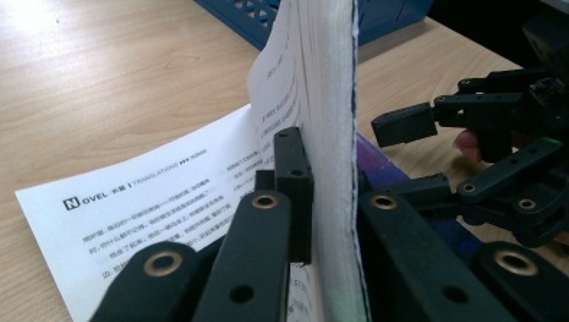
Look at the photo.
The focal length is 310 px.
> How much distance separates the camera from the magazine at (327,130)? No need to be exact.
74 millimetres
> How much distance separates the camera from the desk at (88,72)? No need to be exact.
231 millimetres
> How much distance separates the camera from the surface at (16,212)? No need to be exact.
157 millimetres
